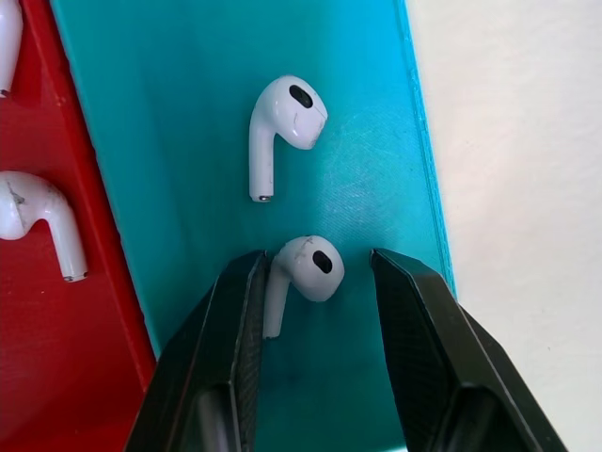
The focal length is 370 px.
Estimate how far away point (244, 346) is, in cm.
6.4
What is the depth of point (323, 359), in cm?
9.7
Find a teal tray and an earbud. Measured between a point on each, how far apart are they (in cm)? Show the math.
Teal tray: pixel (172, 74), depth ≈ 8.7 cm
Earbud: pixel (289, 110), depth ≈ 8.3 cm
Offset across the image ≈ 3.0 cm
Depth offset = 8.7 − 8.3 = 0.4 cm
Straight-line distance = √(offset across the image² + depth offset²) = √(3.0² + 0.4²) = 3.0 cm
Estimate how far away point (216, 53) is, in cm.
8.9
